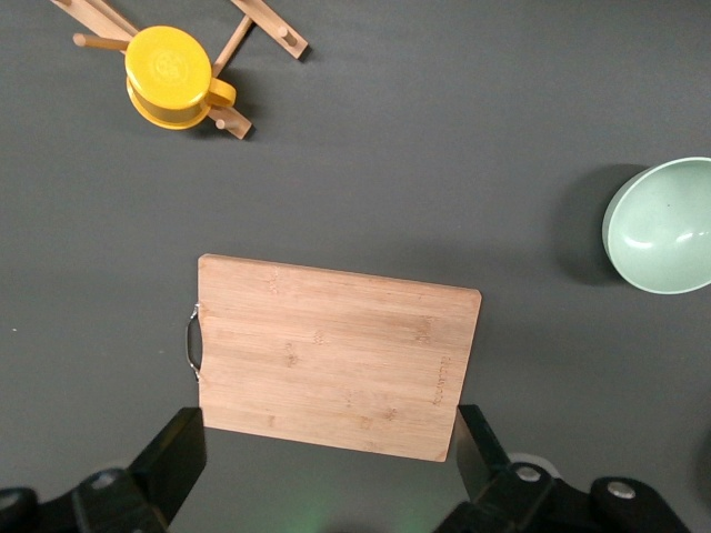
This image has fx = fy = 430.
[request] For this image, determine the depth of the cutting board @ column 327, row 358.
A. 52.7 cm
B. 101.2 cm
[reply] A. 52.7 cm
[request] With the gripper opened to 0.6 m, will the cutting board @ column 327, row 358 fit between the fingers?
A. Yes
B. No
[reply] A. Yes
